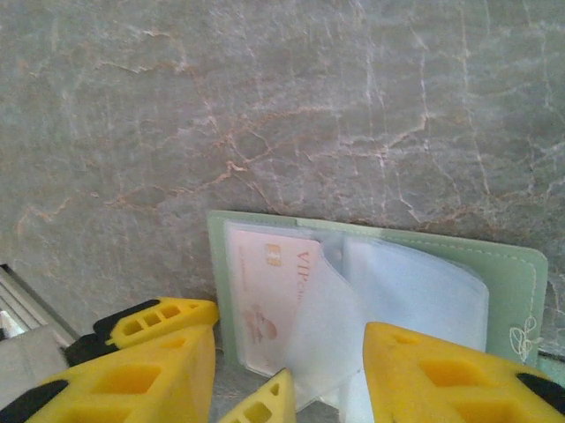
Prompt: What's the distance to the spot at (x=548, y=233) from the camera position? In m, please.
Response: About 0.12 m

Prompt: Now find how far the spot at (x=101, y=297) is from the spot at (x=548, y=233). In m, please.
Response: About 0.35 m

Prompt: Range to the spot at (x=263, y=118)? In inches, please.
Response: About 7 in

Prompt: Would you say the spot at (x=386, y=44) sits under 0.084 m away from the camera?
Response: No

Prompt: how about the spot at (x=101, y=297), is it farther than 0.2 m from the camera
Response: Yes

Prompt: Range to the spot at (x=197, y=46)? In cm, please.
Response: About 19 cm

